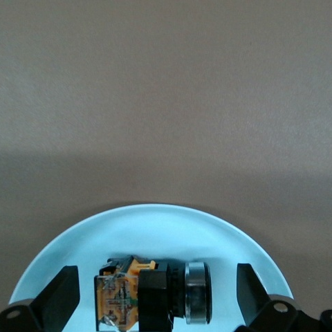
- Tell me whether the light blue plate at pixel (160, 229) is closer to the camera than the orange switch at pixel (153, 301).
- no
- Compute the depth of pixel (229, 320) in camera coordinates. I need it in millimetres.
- Roughly 181 mm from the viewpoint.
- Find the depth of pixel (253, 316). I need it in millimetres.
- It's roughly 113 mm from the lens.
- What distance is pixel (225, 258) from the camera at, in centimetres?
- Approximately 17.8 cm.
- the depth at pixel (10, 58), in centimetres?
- The camera is 17.5 cm from pixel (10, 58).
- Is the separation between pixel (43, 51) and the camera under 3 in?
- no
